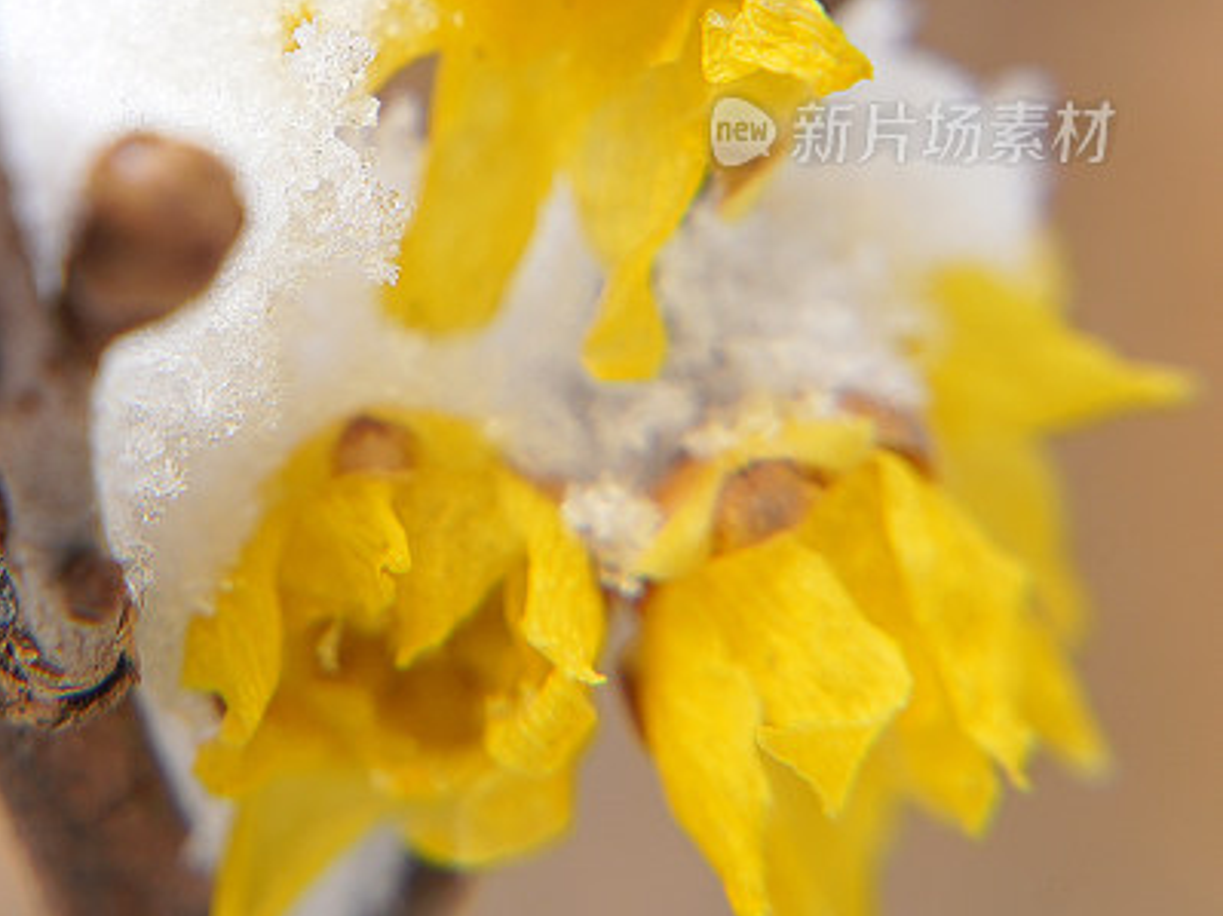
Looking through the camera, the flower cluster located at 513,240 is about 95 mm away.
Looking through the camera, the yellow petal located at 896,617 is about 95 mm away.
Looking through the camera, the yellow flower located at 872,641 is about 90 mm away.
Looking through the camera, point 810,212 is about 108 mm away.
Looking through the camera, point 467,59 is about 93 mm away.
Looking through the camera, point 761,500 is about 94 mm away.
